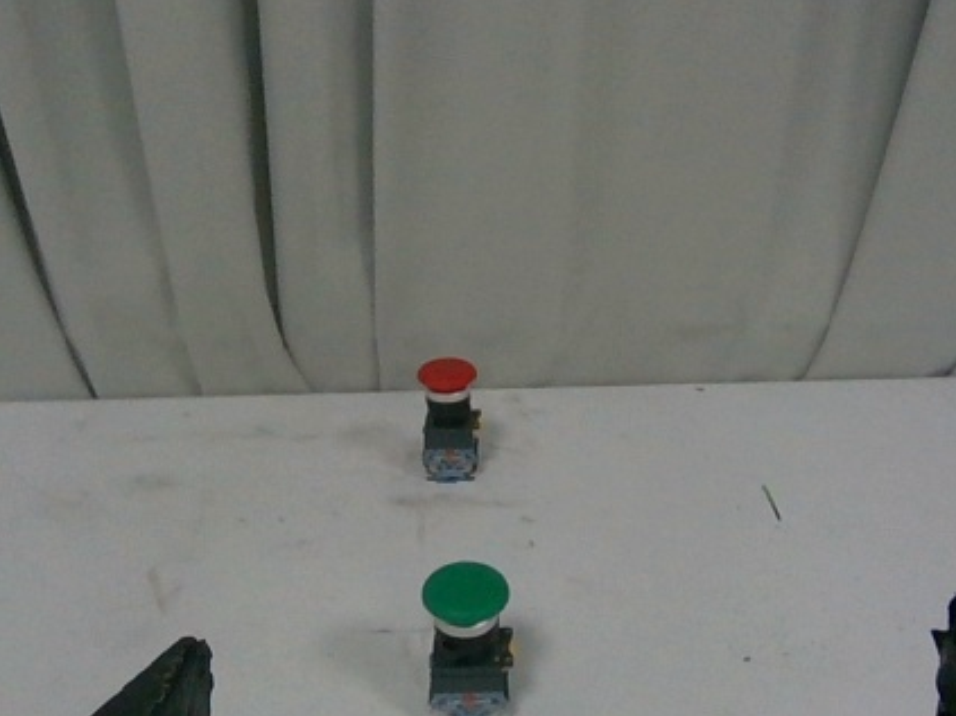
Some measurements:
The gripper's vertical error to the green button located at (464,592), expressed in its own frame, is 7 inches down.
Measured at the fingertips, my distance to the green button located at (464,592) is 11 inches.
